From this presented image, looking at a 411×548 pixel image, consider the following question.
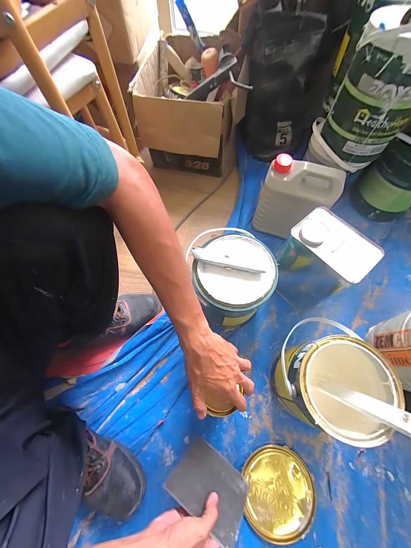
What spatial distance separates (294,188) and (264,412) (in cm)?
53.4

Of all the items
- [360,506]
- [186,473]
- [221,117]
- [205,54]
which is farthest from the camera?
[205,54]

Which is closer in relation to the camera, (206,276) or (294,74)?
(206,276)

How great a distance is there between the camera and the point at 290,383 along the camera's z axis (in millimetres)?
400

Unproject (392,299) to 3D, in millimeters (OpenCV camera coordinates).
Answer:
(526, 73, 631)

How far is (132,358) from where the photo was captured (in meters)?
0.560

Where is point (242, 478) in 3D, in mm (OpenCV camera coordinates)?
(69, 383, 421)

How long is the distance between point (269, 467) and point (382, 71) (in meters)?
0.805

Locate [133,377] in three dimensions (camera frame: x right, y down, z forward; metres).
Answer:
(-0.178, 0.256, 0.556)

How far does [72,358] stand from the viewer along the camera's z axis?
56.8 cm

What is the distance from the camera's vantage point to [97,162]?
20.5 cm

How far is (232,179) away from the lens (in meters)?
0.805

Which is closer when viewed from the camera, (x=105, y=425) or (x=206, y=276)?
(x=206, y=276)

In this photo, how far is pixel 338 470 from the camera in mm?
479

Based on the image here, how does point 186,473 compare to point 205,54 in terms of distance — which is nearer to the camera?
point 186,473

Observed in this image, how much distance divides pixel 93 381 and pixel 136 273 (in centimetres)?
29.9

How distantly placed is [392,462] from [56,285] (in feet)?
2.395

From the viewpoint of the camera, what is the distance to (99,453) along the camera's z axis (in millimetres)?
449

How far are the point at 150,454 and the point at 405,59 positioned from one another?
2.969 ft

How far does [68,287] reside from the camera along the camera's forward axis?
0.858 ft

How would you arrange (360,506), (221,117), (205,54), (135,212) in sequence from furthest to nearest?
(205,54), (221,117), (360,506), (135,212)

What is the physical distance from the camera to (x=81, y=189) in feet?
0.644

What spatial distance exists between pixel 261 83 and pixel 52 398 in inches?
40.40
